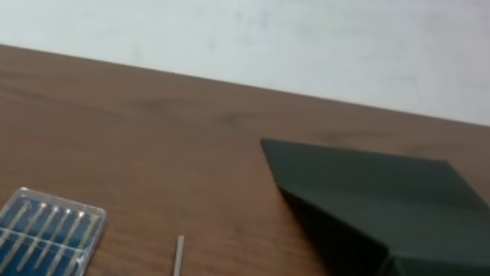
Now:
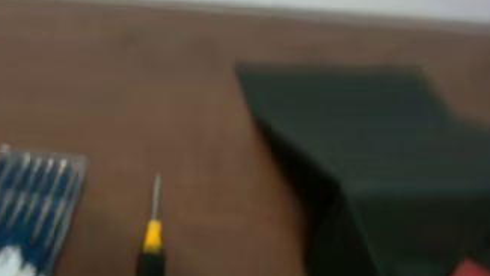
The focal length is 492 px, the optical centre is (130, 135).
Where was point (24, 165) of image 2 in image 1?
[40, 210]
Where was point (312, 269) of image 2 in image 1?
out of view
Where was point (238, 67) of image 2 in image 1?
[265, 143]
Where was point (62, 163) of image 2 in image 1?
[80, 213]
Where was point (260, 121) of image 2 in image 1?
[289, 194]
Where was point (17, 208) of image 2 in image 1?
[28, 253]
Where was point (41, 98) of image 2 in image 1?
[63, 151]
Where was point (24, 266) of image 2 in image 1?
out of view
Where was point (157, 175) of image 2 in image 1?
[179, 237]
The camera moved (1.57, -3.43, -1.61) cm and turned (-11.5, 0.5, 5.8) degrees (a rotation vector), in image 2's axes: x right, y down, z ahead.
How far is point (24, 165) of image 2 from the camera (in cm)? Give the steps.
In image 1: (40, 210)
Lens distortion: small
With the camera's turn undone = (40, 210) rotated by (11.5, -0.5, -5.8) degrees = (40, 120)
Shift in y = 120 - 165 = -45 px
Pixels from centre = 120 - 135 = -15 px
Depth = (focal length · move down - pixels from centre · move ahead) / shift = (492 · (-3.43) - (-15) · (-1.61)) / (-45) = (-1687.56 - 24.15) / (-45) = -1711.71 / (-45) = 38.0 cm
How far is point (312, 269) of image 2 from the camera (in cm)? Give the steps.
In image 1: out of view, so can't triangulate
Estimated depth ≈ 32.3 cm
